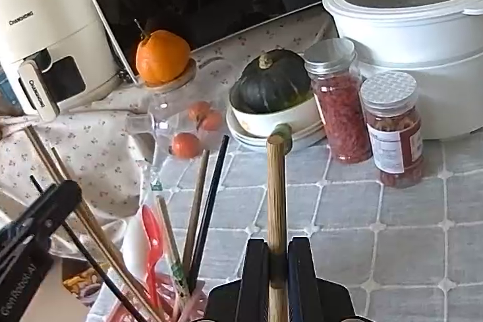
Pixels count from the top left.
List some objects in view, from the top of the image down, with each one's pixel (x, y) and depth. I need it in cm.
- orange pumpkin: [162, 55]; 52.2 cm
- glass jar: [331, 65]; 41.9 cm
- dark green pumpkin: [278, 80]; 52.3 cm
- glass jar: [389, 99]; 37.9 cm
- white bowl: [306, 115]; 49.9 cm

